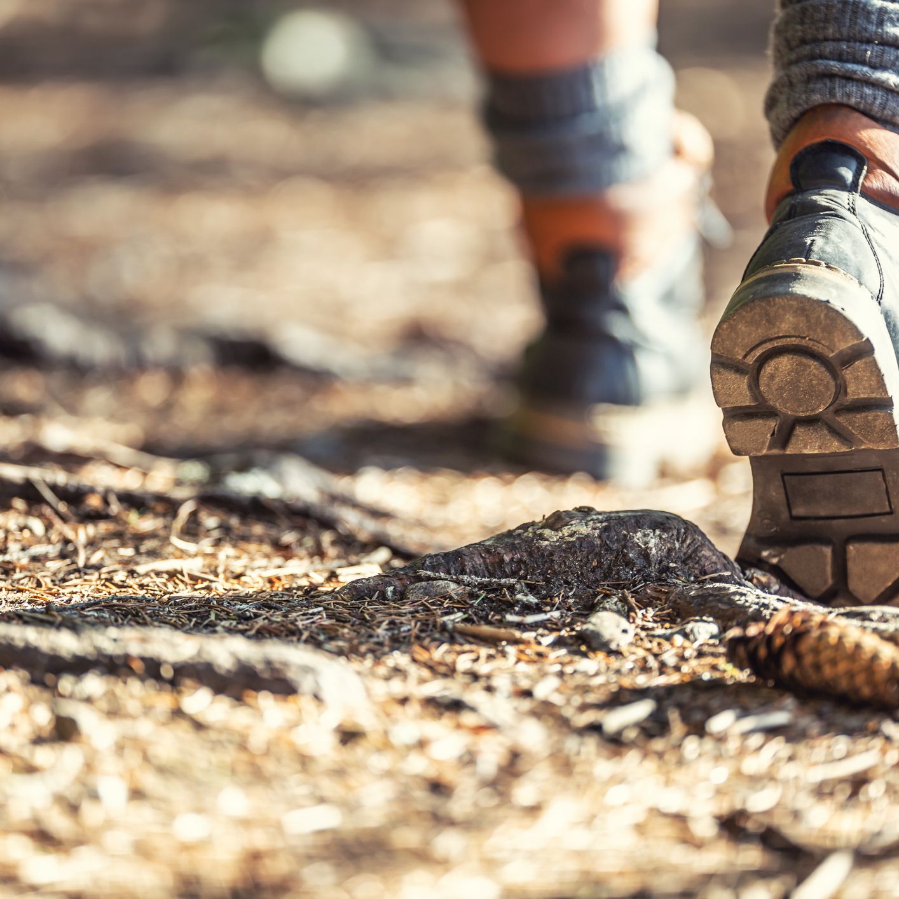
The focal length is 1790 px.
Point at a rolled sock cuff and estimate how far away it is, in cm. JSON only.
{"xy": [582, 123], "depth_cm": 114.9}
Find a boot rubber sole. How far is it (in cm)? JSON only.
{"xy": [826, 441], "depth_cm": 80.6}
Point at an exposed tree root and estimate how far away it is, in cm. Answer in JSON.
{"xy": [573, 555], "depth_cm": 83.1}
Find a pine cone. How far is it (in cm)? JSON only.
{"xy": [833, 660], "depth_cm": 71.7}
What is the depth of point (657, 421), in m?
1.247
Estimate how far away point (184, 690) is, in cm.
69.9
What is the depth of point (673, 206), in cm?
122.4
